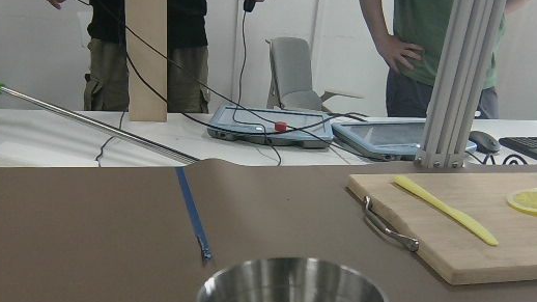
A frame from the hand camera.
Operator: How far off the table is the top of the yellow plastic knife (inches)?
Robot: 0.9 in
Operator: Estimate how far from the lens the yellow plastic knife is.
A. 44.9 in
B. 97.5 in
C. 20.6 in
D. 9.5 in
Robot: C.
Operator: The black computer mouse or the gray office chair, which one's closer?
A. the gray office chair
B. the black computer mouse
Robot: B.
